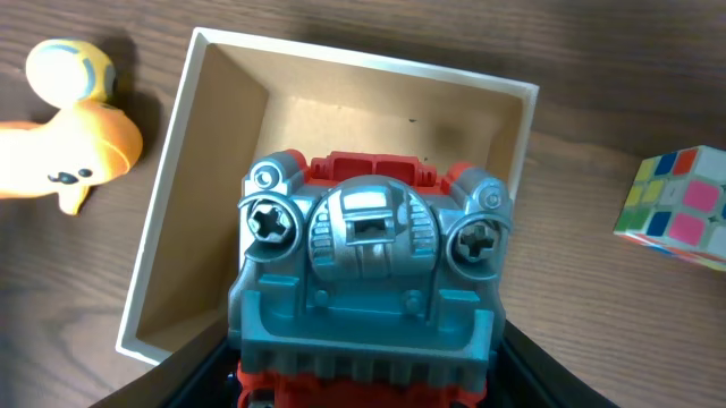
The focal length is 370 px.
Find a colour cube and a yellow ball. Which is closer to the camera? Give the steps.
Colour cube: at (672, 220), depth ≈ 20.0 cm
Yellow ball: at (69, 67), depth ≈ 27.7 cm
Compare the depths: 20.0 < 27.7
Closer: colour cube
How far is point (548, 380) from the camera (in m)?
0.063
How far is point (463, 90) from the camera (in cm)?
19.0
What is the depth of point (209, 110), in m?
0.217
